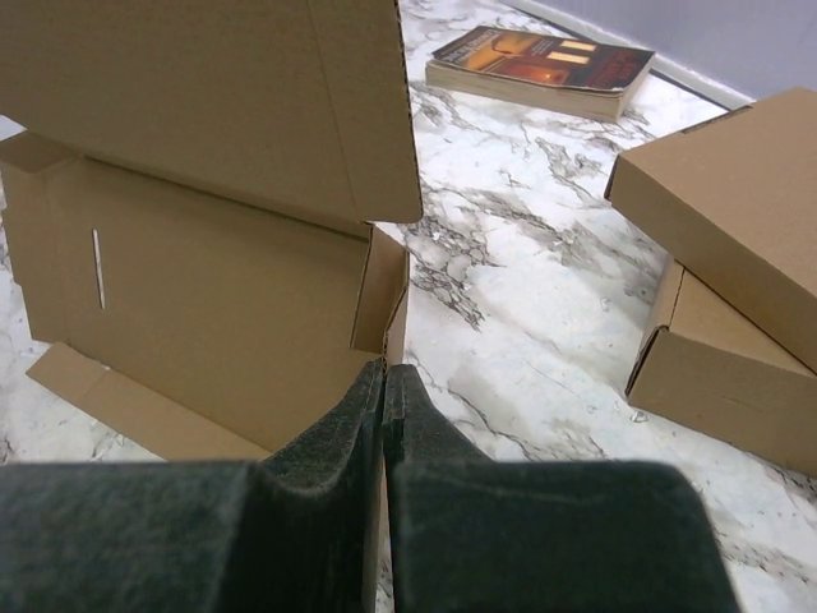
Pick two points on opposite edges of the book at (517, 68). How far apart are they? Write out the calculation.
Real size: about 20.0 cm
Edge pixels: (433, 56), (637, 87)
Size in pixels = sqrt((637 - 433)^2 + (87 - 56)^2) = 206 px
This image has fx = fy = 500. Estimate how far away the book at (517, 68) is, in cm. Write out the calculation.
Distance from the camera = focal length * real size / size in pixels = 500 * 20.0 / 206 = 48.5 cm
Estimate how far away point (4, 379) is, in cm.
31.8
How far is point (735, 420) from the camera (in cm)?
23.8
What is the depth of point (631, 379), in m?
0.26
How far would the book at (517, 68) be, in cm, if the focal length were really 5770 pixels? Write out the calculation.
Distance from the camera = focal length * real size / size in pixels = 5770 * 20.0 / 206 = 560.2 cm
